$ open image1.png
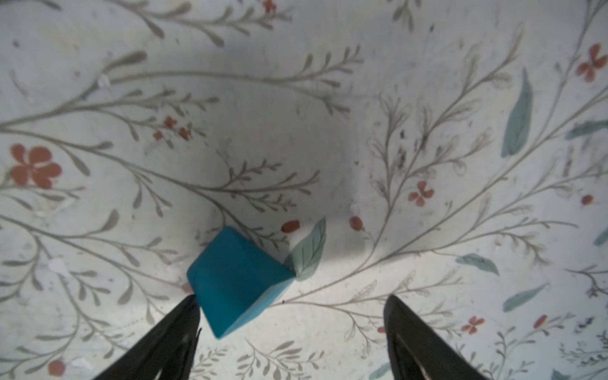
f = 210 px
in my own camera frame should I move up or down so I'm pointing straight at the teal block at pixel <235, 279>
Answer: Direction: up.
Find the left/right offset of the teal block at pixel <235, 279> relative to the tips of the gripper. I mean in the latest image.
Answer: Looks like 2.2 centimeters to the left.
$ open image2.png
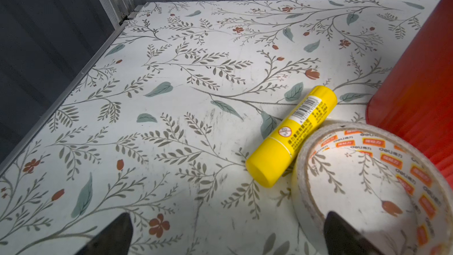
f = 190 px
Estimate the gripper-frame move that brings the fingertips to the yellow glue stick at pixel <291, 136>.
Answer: 4.9 centimeters to the right, 0.8 centimeters up and 6.1 centimeters forward in the hand's frame.
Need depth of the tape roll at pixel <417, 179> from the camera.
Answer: Maybe 13.1 centimeters.
